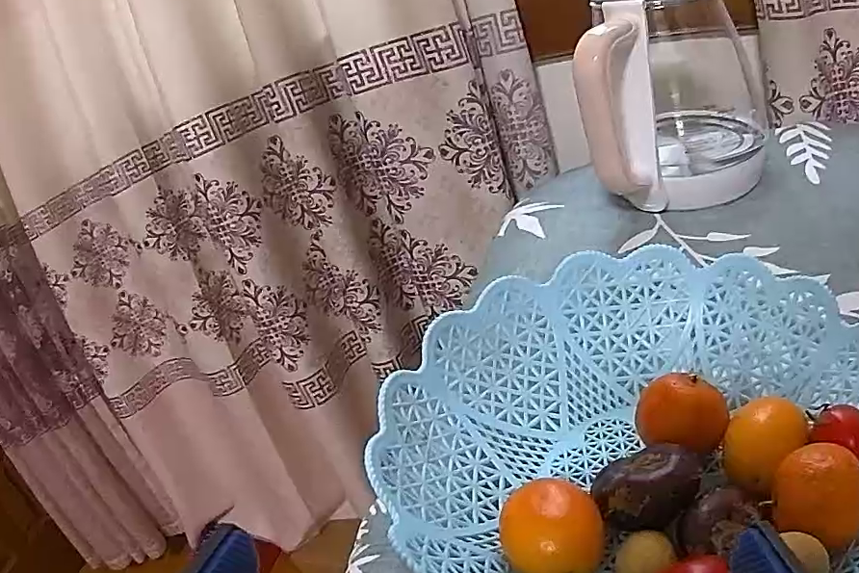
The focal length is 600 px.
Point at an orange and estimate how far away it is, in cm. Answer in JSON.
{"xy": [551, 522], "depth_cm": 19.7}
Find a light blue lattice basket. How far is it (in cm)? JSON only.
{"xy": [524, 387], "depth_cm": 28.1}
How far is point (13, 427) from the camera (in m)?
1.038
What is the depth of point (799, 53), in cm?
49.6
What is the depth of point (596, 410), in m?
0.283
